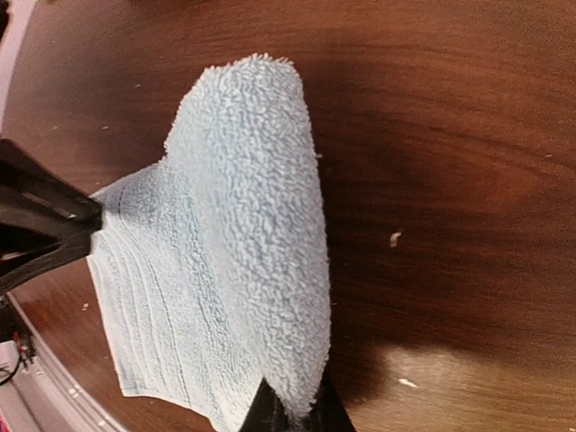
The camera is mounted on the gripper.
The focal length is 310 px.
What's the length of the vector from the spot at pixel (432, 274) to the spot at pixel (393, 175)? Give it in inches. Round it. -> 2in
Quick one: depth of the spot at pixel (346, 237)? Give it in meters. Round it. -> 0.13m
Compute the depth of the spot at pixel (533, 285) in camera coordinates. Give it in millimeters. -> 97mm
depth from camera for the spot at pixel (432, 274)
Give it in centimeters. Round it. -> 12cm
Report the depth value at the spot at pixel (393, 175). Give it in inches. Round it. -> 5in
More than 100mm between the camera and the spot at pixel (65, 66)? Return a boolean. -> true
